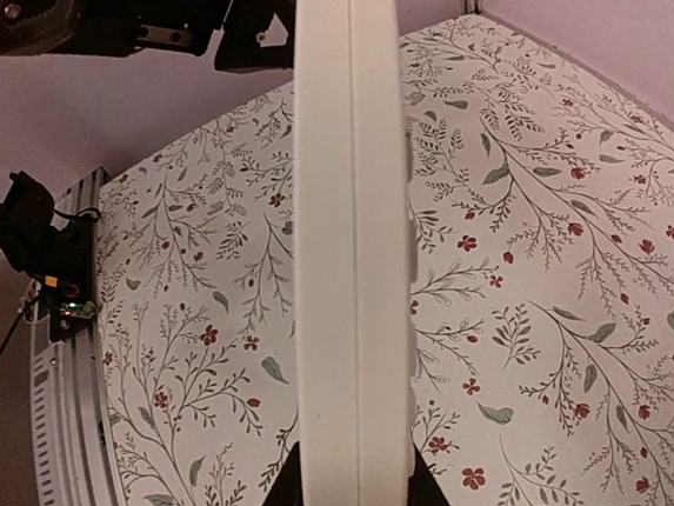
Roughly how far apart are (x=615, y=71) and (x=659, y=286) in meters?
0.344

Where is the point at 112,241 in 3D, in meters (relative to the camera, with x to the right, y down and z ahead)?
(-0.294, -0.014, 0.470)

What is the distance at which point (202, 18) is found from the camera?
0.187 meters

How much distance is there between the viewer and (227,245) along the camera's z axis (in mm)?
414

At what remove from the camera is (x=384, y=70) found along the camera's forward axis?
65 millimetres

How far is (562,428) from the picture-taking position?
9.33 inches

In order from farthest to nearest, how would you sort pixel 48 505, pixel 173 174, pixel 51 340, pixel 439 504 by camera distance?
pixel 173 174
pixel 51 340
pixel 48 505
pixel 439 504

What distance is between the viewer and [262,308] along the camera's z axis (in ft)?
1.175

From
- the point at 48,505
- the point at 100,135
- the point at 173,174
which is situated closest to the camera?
the point at 48,505

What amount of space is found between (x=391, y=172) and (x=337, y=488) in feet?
0.184

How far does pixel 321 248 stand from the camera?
0.211 ft

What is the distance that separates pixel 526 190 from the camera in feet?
1.184

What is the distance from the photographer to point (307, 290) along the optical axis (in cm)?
6.4

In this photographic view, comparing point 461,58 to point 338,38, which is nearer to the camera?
point 338,38

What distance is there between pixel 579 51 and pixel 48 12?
2.081ft

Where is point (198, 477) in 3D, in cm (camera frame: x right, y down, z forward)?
(-11.5, 18.3, 28.1)

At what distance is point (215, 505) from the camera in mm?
264

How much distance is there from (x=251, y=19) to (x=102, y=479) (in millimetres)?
391

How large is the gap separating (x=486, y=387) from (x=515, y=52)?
483 millimetres

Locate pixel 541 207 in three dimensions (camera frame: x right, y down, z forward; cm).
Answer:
(19.4, -4.3, 34.5)

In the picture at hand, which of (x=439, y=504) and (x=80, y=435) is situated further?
(x=80, y=435)

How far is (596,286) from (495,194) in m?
0.132
